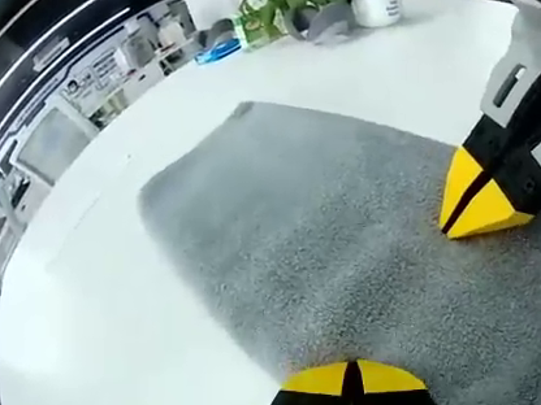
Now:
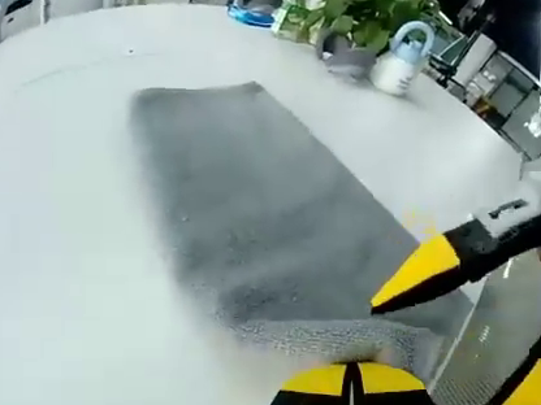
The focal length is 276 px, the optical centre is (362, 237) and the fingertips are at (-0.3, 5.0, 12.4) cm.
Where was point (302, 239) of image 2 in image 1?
[355, 232]
